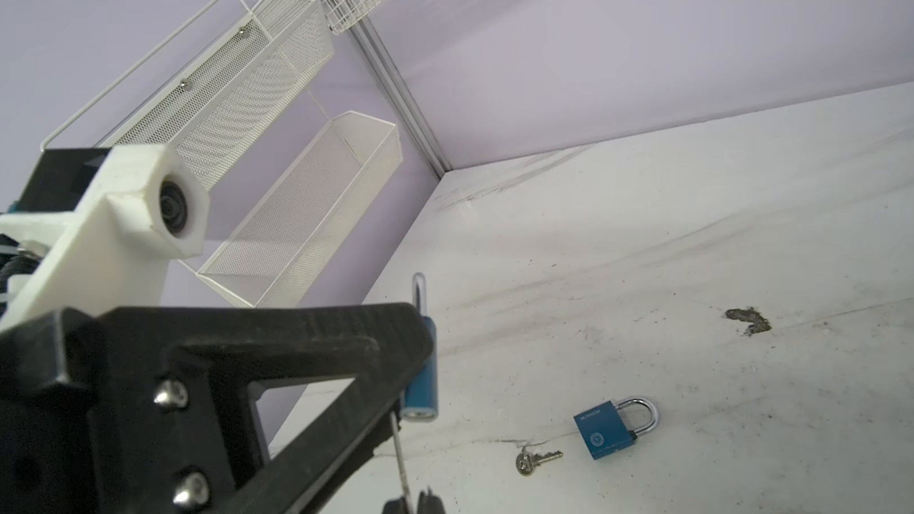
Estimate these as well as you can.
With the camera turning rightward, would whatever is at the centre of the current view leave the shot earlier or later than the padlock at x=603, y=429? earlier
Which way should the gripper drift, left or right, to bump into the padlock? right
